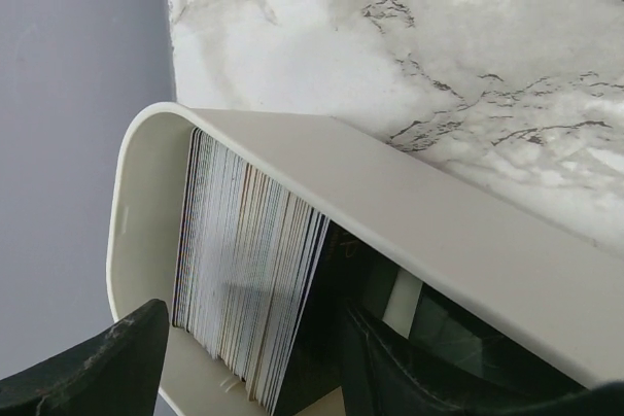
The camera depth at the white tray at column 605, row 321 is 4 inches.
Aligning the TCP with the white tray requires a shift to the right.
